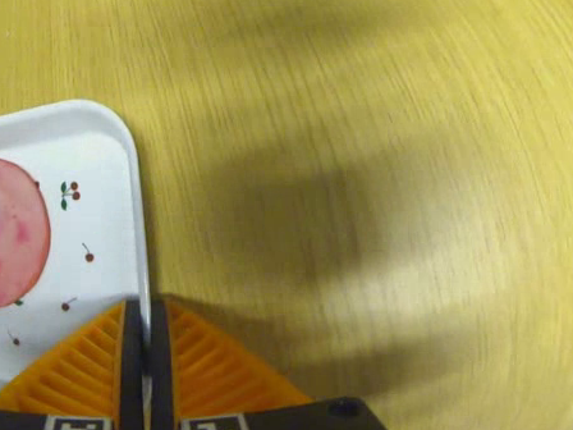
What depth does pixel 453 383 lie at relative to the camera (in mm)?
150

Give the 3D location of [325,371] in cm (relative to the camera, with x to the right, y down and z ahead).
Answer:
(2.0, 7.1, 15.7)

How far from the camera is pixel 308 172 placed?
162 millimetres

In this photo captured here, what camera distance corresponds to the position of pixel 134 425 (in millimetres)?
81

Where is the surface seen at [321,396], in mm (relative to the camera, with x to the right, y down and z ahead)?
(20, 84, 156)

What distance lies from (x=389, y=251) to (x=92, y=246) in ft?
0.40

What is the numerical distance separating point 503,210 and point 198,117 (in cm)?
13.5

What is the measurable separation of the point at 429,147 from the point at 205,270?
0.10m

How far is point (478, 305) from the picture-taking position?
154 mm

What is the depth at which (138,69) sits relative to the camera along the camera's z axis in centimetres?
17.0

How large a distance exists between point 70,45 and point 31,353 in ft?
0.59

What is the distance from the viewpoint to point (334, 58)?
0.538ft

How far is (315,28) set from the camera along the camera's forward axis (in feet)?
0.54

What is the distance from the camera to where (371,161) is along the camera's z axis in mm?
160

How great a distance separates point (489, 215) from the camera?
15.6cm

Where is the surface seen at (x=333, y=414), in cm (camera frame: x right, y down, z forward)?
(1.4, 5.0, 8.2)

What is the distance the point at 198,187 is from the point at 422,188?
0.09 metres

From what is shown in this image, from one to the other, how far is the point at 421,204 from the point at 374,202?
0.063 feet
